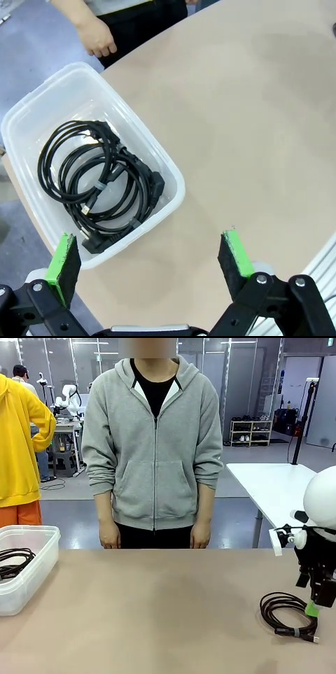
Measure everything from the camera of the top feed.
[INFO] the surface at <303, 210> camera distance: 42.3 cm
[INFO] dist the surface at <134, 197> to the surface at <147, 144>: 9.8 cm
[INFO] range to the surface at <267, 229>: 41.8 cm
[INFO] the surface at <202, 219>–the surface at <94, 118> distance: 29.8 cm
